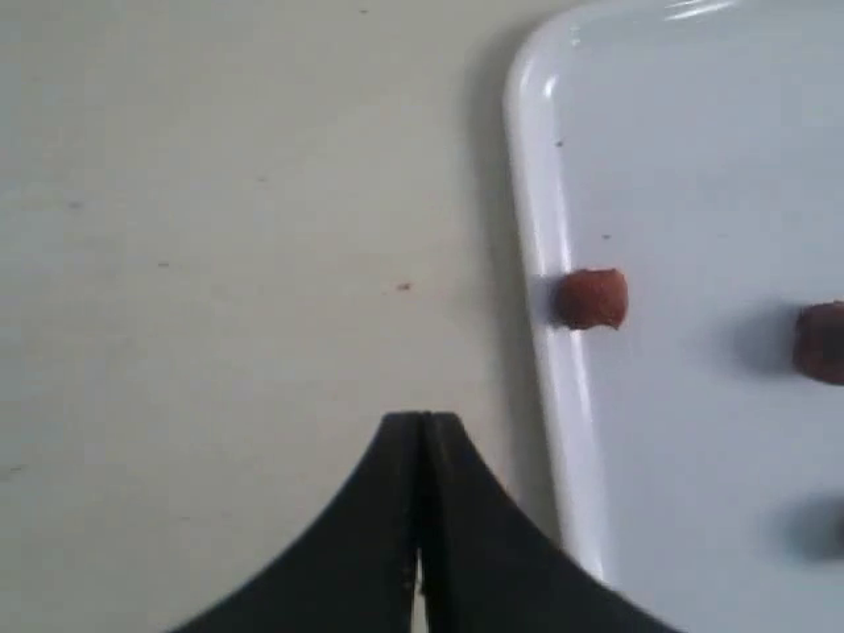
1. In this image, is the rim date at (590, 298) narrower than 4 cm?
Yes
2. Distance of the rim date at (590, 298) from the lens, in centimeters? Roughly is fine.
Roughly 23 cm
